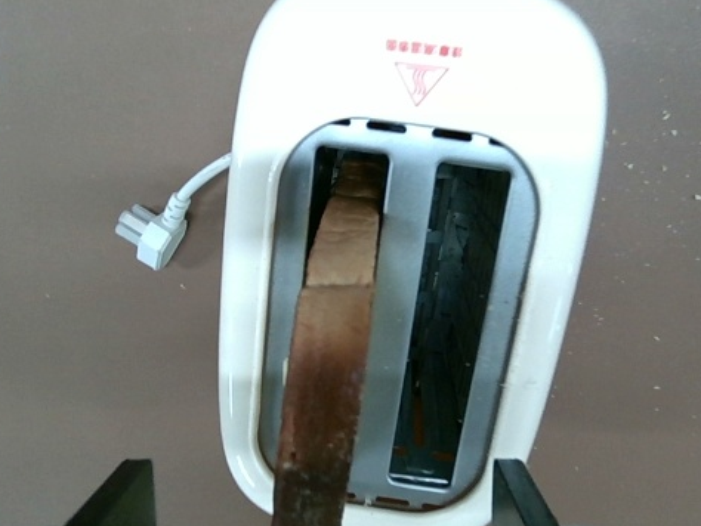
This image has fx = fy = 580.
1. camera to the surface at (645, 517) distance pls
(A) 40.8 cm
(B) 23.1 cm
(A)
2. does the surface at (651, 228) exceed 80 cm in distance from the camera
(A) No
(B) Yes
(A)
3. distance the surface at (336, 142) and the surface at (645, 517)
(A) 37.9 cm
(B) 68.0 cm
(A)
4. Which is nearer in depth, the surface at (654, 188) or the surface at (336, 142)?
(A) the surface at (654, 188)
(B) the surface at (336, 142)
(B)
